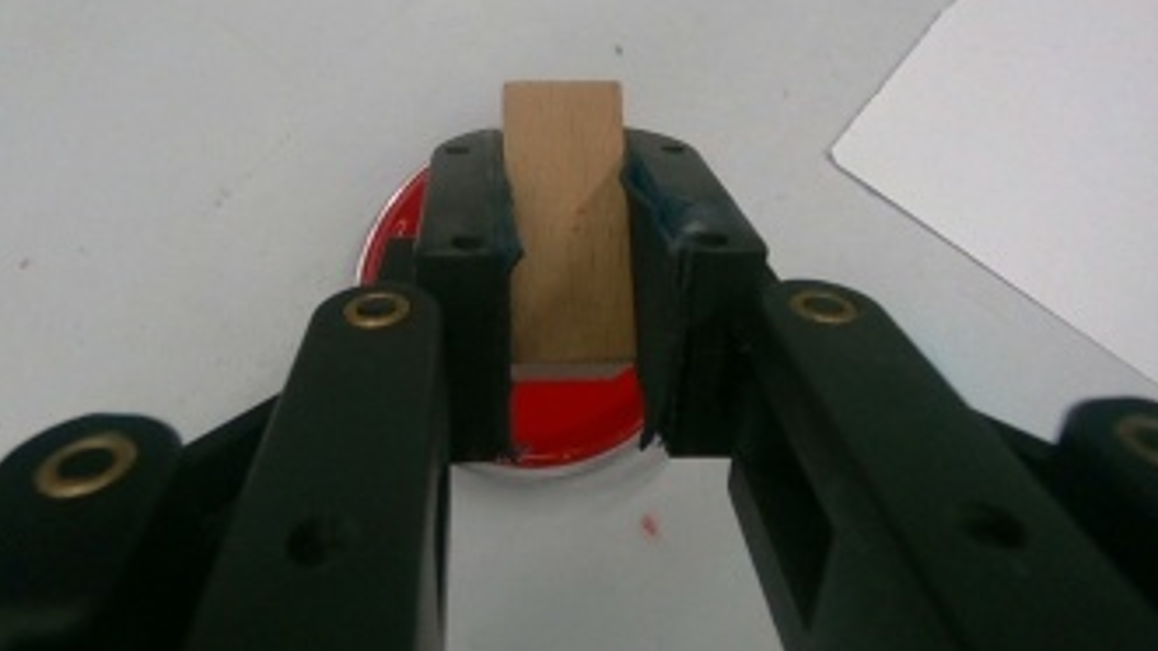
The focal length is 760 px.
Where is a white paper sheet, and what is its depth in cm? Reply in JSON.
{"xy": [1054, 131], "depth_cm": 18.1}
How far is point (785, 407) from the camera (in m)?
0.071
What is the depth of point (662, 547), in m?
0.161
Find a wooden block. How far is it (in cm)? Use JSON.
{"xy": [561, 113], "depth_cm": 10.5}
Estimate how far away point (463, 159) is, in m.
0.105
